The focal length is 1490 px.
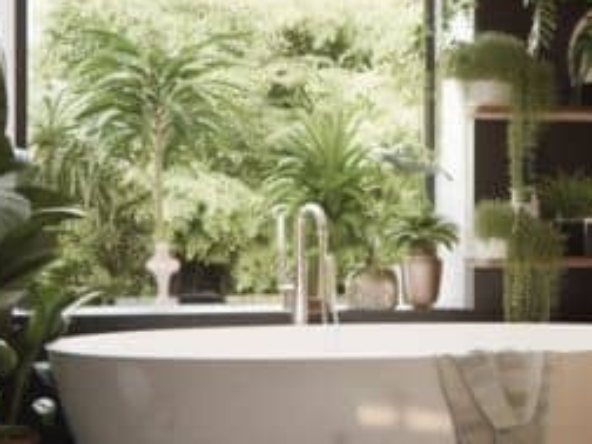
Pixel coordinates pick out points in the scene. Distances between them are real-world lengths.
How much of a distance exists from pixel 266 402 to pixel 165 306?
1.29 m

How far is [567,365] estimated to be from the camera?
4.13 metres

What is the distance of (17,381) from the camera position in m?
4.23

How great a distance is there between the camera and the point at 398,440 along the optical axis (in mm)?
3980

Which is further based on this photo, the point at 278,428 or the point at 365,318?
the point at 365,318

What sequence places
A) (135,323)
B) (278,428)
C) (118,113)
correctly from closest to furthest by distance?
(278,428), (135,323), (118,113)

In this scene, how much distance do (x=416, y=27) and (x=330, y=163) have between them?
91cm

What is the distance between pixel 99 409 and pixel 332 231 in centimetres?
150

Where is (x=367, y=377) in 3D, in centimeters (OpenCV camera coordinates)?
(19, 41, 395)

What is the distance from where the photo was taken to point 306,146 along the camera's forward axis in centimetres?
542

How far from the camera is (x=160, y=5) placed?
26.3 feet

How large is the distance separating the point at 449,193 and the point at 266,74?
257 centimetres

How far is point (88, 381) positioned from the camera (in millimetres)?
4058

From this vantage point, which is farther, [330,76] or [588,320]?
[330,76]

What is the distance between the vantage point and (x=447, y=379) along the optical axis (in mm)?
4017

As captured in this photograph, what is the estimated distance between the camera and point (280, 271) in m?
4.96

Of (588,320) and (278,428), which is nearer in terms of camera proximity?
(278,428)

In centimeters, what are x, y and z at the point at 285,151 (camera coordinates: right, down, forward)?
(-4, -26, 547)

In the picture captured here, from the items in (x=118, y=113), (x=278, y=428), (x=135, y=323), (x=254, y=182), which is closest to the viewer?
(x=278, y=428)

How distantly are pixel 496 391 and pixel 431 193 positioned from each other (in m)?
1.66

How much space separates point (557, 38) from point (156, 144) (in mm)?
1610

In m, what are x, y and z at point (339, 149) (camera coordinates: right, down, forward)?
(0.16, -0.26, 5.36)

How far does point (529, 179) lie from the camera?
5116mm
